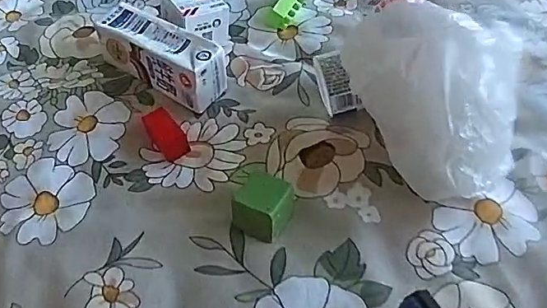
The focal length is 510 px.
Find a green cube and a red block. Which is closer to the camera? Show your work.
Green cube: at (261, 205), depth ≈ 30.8 cm
Red block: at (167, 135), depth ≈ 37.9 cm
Comparison: 30.8 < 37.9
Closer: green cube
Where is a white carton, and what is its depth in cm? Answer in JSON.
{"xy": [163, 59], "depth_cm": 39.6}
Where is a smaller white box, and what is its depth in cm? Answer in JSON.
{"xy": [196, 11], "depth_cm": 42.4}
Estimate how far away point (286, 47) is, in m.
0.45
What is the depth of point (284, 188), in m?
0.32
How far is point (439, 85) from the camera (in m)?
0.28
